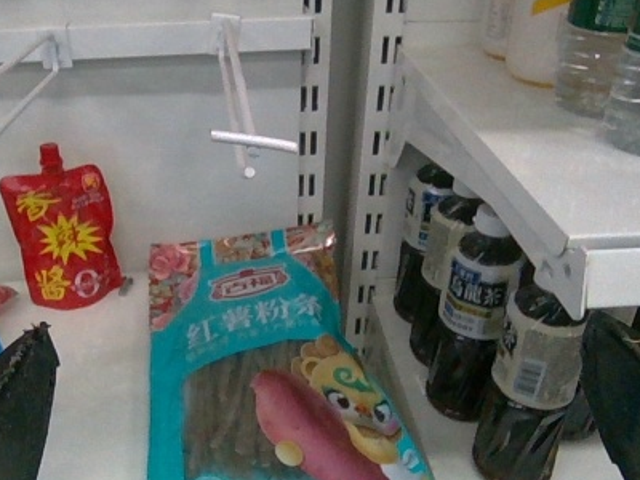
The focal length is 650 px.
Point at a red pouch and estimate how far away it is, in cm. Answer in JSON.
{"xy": [58, 207], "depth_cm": 61.8}
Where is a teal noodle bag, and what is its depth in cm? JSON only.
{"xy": [290, 471], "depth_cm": 43.8}
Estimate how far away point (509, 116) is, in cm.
46.1
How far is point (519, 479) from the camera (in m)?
0.519
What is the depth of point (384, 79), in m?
0.642
